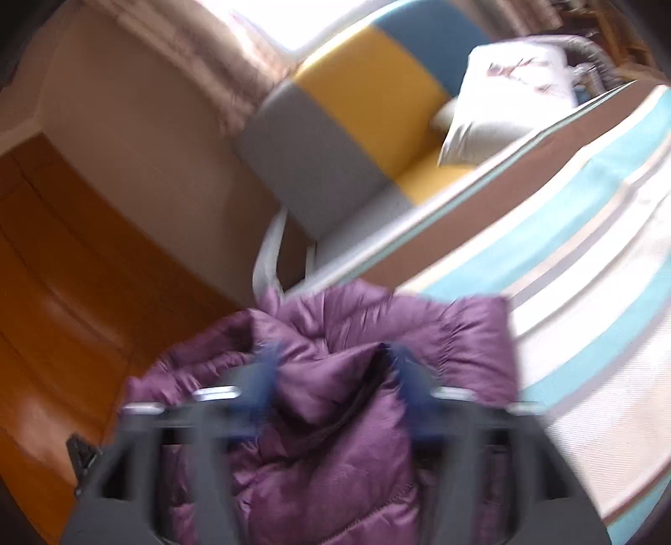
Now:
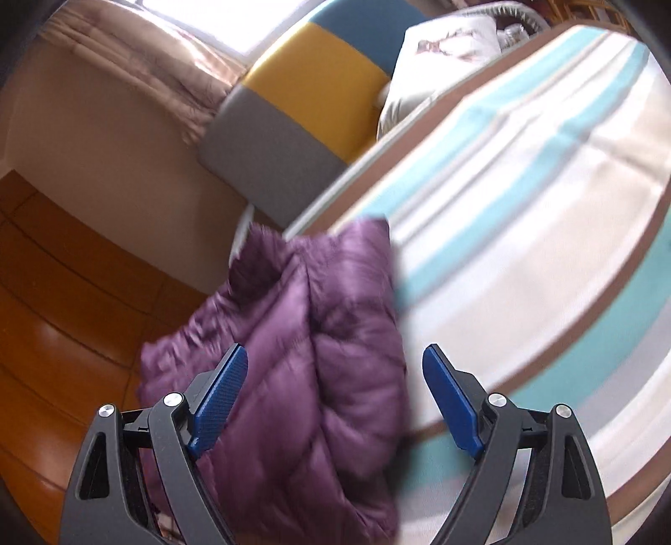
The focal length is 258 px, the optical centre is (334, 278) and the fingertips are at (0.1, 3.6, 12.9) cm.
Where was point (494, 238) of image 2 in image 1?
[635, 354]
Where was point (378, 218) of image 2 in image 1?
[503, 299]
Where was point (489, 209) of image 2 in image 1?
[628, 312]
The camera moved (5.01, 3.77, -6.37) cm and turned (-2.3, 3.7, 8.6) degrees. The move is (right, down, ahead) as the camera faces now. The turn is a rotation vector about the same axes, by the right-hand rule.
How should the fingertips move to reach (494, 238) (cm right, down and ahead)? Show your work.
Same point in image 1: (635, 354)
Lens distortion: too large to triangulate
Depth ~ 12.7 cm
Right of the camera ~ 9.2 cm
Down from the camera ~ -2.3 cm
Offset = (right, down, depth) - fingertips = (9.2, -2.3, 12.7) - (0.1, 3.6, 12.9) = (9.1, -5.9, -0.2) cm
Between the fingers? no
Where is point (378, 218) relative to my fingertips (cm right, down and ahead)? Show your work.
Same point in image 1: (503, 299)
Lens distortion: too large to triangulate
Depth ~ 18.6 cm
Right of the camera ~ 3.2 cm
Down from the camera ~ -4.5 cm
Offset = (right, down, depth) - fingertips = (3.2, -4.5, 18.6) - (0.1, 3.6, 12.9) = (3.1, -8.1, 5.7) cm
Between the fingers? no
